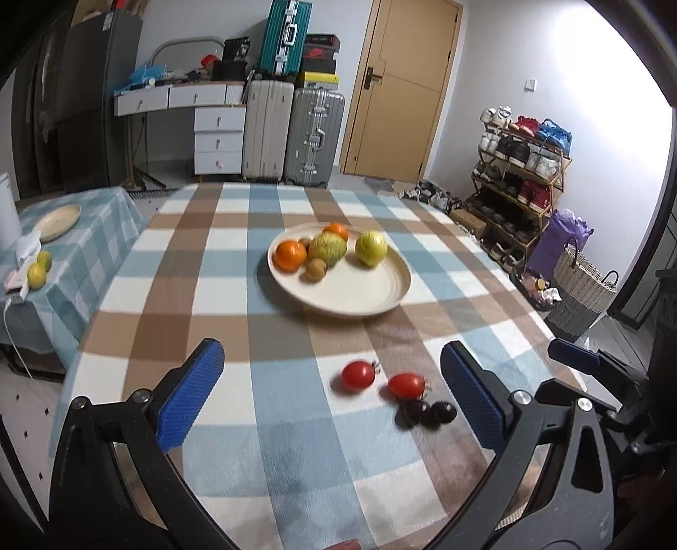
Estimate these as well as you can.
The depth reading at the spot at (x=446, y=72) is 1895 mm.
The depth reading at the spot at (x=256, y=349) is 245 mm.
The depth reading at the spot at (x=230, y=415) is 182 mm.
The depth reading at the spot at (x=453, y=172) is 2240 mm.
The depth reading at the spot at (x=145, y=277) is 284 mm.
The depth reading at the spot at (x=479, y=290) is 402 mm.
